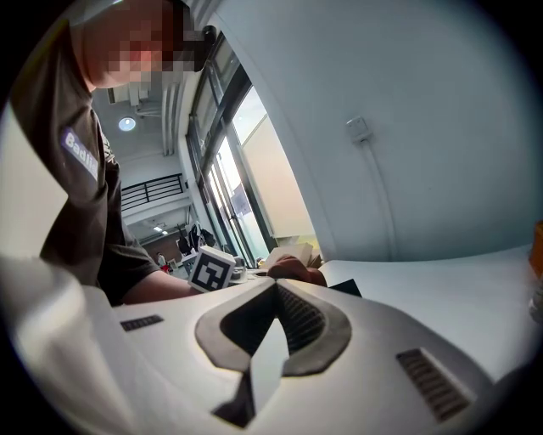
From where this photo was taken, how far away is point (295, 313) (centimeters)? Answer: It's 7.8 cm away.
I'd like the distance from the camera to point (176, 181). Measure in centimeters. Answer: It's 356.4 cm away.
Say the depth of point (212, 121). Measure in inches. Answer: It's about 60.5 in away.
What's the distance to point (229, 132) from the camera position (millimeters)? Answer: That's 1426 mm.
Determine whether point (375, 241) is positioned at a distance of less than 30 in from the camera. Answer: yes
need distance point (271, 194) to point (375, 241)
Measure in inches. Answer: The distance is about 40.3 in.
